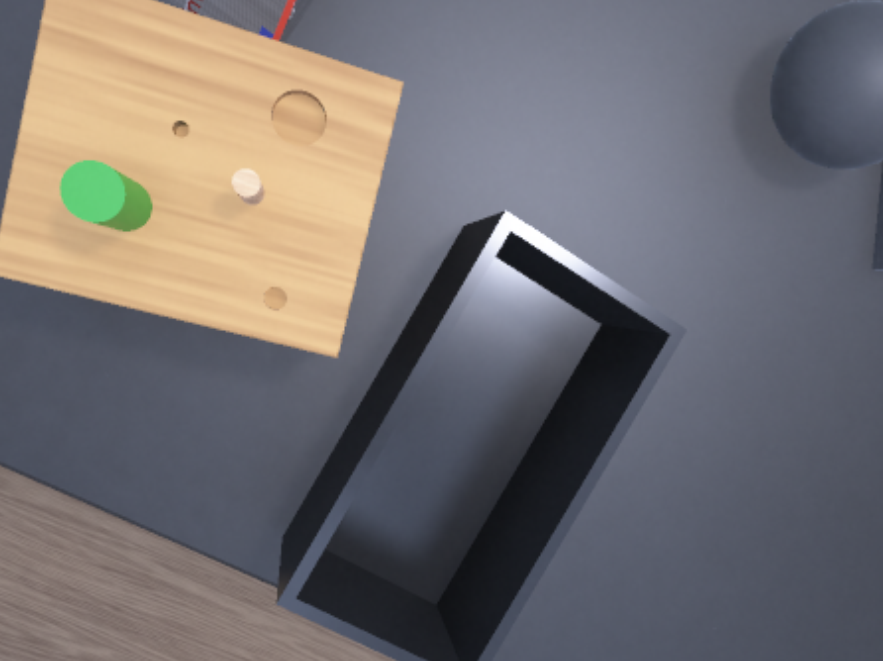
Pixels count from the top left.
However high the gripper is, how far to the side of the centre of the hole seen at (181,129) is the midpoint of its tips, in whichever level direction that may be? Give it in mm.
113 mm.
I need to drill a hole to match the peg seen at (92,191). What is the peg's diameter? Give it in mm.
13 mm.
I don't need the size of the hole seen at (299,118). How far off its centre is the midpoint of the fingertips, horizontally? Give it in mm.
106 mm.
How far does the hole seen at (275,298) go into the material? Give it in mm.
4 mm.
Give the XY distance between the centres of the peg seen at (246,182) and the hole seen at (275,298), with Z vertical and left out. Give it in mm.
28 mm.
